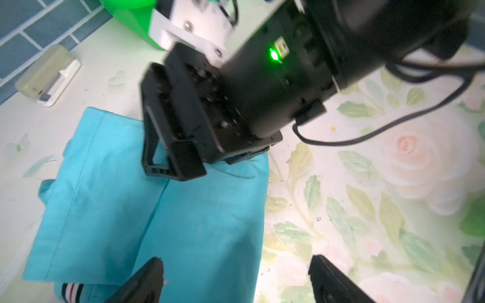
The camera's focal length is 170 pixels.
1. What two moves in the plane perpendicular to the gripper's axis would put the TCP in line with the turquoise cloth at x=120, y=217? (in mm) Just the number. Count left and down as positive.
119, 39
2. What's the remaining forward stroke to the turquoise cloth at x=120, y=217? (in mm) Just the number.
66
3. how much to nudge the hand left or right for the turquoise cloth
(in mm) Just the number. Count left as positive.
119
